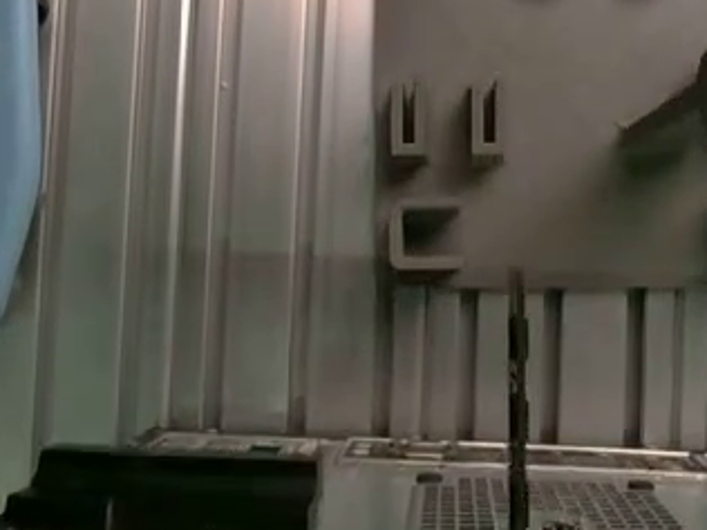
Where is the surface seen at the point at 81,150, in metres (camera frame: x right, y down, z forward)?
(-0.127, -0.054, 0.435)

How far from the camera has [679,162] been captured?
1.312 feet

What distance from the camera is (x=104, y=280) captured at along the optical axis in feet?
1.43

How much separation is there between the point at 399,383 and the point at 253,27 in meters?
0.18

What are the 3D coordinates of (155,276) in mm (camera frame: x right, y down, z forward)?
(-92, 5, 432)

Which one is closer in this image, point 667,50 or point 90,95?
point 667,50

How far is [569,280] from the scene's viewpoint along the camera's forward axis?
1.338 feet

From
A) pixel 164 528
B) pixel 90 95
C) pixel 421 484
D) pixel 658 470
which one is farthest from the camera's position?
pixel 90 95

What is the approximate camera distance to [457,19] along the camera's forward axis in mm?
410

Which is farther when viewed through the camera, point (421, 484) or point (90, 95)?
point (90, 95)

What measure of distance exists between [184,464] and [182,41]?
21.9cm

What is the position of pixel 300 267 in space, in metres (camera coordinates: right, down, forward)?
(-0.024, 0.001, 0.425)

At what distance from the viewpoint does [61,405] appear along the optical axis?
437 millimetres

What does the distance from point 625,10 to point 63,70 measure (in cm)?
26.9

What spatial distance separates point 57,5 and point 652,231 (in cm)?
30.2

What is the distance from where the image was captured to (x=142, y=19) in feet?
1.42

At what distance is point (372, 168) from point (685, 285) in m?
0.16

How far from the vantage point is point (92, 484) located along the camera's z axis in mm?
287

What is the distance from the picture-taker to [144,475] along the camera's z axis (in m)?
0.29

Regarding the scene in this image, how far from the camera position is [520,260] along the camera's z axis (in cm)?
40.9

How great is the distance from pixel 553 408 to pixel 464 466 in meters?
0.07

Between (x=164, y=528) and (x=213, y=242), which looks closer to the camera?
(x=164, y=528)

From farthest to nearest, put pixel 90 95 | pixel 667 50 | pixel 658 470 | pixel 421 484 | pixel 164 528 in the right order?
pixel 90 95 > pixel 667 50 > pixel 658 470 > pixel 421 484 > pixel 164 528
